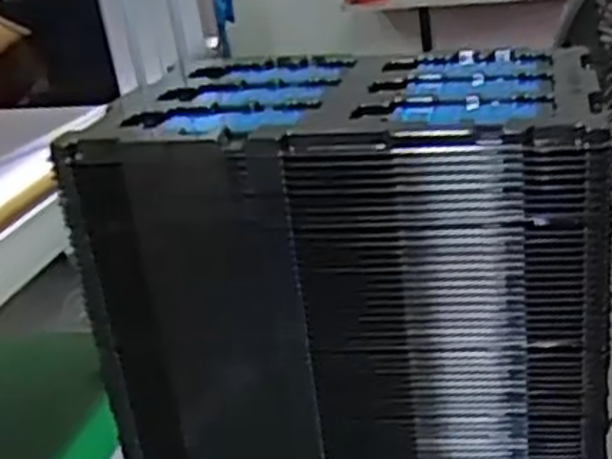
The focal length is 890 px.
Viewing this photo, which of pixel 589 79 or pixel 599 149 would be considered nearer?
pixel 599 149

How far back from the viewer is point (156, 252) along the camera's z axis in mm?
567

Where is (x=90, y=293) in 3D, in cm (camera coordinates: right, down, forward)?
(-13.3, 4.2, 58.6)

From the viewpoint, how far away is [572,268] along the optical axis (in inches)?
20.03

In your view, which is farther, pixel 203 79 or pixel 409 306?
pixel 203 79

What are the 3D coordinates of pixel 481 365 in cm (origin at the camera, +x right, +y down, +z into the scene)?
(11.2, 8.7, 55.5)

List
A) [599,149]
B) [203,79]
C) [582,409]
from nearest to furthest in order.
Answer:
[599,149], [582,409], [203,79]

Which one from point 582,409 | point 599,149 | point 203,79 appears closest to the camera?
point 599,149

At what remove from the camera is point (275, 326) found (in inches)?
22.31

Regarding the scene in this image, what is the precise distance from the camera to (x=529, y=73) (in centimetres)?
61.4

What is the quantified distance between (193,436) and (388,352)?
144mm

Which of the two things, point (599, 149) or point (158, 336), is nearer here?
point (599, 149)

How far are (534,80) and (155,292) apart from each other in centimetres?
28.7

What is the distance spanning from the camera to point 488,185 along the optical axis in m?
0.500

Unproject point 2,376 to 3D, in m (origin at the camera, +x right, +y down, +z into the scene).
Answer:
(-0.288, 0.144, 0.904)

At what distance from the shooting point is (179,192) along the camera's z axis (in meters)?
0.551

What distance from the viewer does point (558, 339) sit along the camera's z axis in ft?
1.721

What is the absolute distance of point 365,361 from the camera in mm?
566

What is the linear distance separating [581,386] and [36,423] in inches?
24.46

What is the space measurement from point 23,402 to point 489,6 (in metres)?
2.225

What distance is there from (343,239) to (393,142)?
0.068 m

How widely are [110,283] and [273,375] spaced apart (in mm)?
117

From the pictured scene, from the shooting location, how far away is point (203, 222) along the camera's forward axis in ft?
1.808
